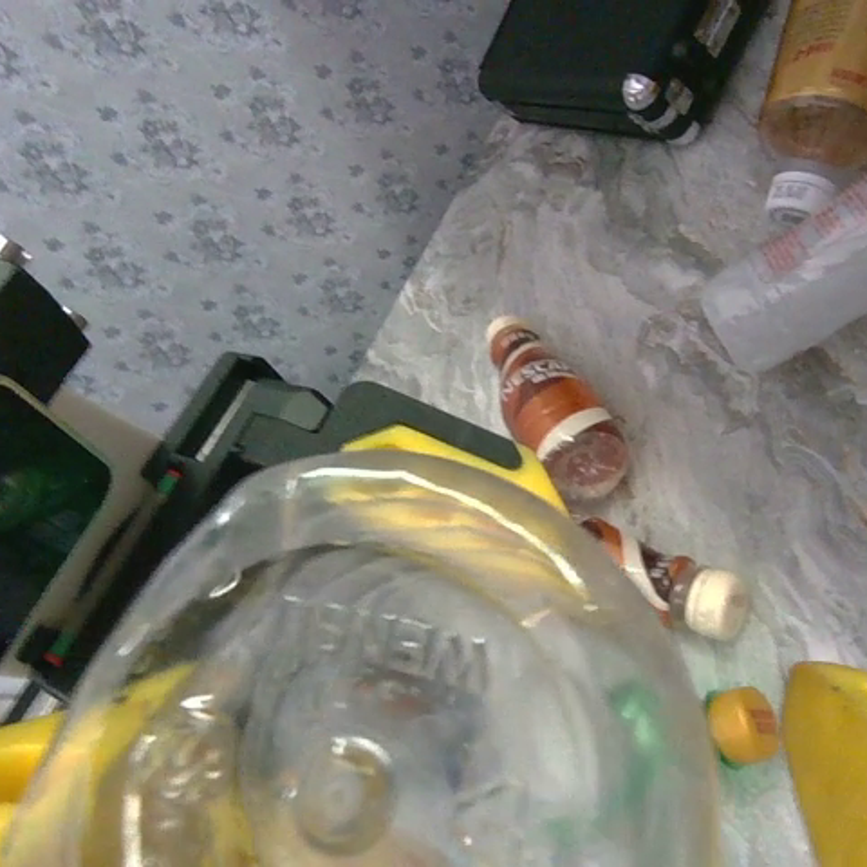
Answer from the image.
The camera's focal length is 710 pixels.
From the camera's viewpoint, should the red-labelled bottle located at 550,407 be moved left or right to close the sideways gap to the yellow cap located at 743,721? right
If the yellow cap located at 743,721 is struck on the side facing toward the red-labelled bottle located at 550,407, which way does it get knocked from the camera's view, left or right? right
